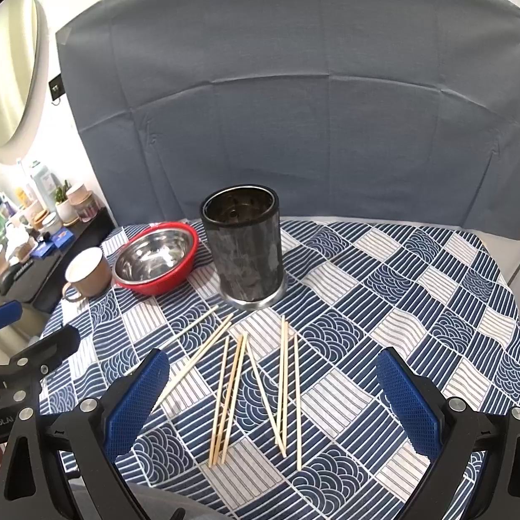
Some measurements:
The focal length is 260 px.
- What would you say the width of the black cylindrical holder at (254, 256) is?
- ~9.5 centimetres
- What is the maximum extent of the black cylindrical holder at (254, 256)?
- ~19.4 centimetres
- What distance separates the red bowl at (164, 284) from the camera?
- ~40.6 centimetres
- Which is nearer in depth, the black cylindrical holder at (254, 256) or the beige mug at (87, 273)?
- The black cylindrical holder
- From the camera, how far is the patterned cloth at (427, 292)?
- ~39.3 centimetres
